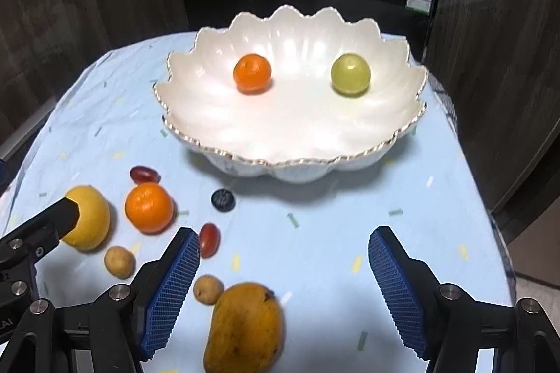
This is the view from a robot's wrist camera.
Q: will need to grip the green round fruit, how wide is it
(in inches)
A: 1.8
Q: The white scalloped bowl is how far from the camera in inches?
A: 12.5
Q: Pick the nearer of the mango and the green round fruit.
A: mango
